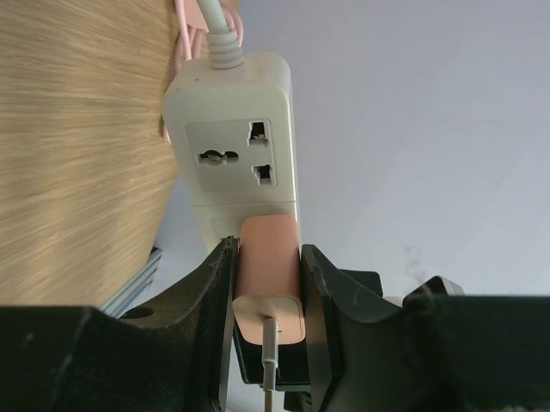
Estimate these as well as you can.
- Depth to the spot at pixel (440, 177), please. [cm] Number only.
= 56
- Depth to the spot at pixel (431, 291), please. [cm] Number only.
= 25
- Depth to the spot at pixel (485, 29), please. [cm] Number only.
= 49
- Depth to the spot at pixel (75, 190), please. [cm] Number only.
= 28
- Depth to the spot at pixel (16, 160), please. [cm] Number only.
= 21
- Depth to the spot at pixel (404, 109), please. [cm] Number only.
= 53
